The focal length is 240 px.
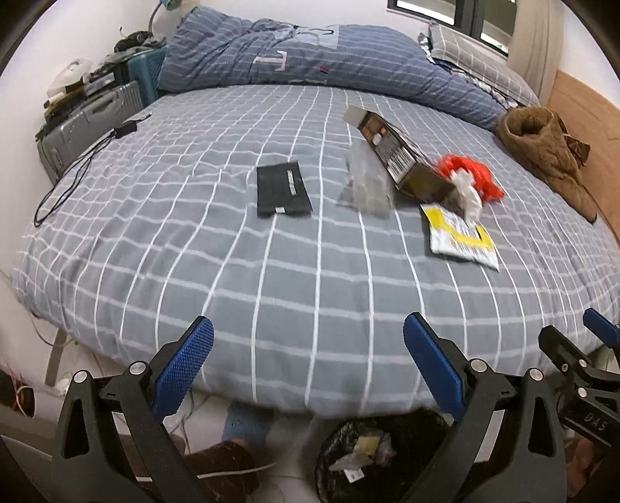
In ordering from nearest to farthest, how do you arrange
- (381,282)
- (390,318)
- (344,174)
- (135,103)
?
(390,318) < (381,282) < (344,174) < (135,103)

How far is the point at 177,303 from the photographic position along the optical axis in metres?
0.19

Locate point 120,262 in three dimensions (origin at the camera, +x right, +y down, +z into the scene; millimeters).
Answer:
(-203, 8, 201)

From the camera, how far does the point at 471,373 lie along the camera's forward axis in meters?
0.06

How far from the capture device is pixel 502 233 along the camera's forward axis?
0.27 metres

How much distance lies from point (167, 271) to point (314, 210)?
6.74 inches

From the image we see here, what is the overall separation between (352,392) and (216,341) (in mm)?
120

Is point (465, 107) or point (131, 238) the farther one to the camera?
point (465, 107)

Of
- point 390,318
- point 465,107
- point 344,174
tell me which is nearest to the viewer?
point 390,318

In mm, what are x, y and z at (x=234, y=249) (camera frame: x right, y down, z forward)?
(-72, -5, 225)

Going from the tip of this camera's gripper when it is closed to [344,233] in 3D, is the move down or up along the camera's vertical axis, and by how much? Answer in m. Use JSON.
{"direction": "up", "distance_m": 0.057}

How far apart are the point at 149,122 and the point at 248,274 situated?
651 mm

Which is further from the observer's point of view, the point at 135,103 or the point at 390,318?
the point at 135,103

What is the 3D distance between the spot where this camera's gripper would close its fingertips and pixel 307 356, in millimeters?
64

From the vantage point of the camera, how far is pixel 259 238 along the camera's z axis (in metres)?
0.23

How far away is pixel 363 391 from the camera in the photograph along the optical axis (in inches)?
6.74

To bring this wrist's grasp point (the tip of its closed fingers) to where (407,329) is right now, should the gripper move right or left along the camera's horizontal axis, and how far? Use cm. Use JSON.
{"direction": "right", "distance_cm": 4.9}

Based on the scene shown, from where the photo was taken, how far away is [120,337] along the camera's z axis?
0.18m

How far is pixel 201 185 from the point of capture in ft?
0.94

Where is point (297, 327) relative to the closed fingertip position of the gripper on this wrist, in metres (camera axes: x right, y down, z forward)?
(-0.008, 0.023, 0.053)

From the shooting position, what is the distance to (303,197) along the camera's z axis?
273mm

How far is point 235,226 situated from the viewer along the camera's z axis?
0.24m

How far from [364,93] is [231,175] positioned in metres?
0.71

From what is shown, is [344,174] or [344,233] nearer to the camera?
[344,233]

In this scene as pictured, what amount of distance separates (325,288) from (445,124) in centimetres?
75.2

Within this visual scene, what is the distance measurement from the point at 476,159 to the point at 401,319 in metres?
0.52

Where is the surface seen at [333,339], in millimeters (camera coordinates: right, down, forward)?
(20, 68, 182)
